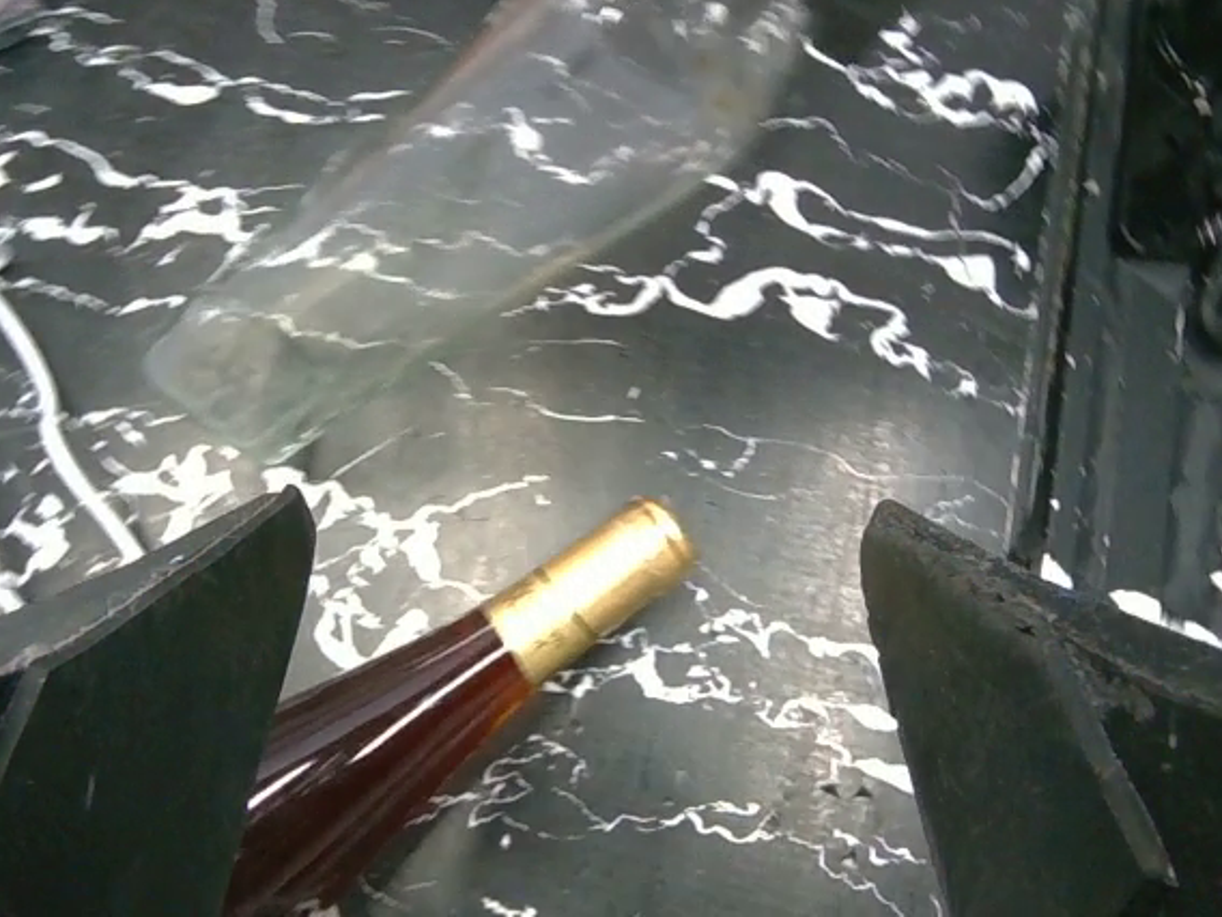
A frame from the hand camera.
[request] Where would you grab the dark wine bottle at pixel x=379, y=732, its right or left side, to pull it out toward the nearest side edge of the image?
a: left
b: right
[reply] a
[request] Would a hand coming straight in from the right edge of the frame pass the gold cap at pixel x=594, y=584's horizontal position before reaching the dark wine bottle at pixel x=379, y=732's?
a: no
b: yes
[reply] b
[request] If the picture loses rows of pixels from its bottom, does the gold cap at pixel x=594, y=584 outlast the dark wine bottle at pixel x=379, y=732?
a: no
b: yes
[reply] b
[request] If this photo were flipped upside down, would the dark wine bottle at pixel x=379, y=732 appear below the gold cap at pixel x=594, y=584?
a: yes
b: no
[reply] b
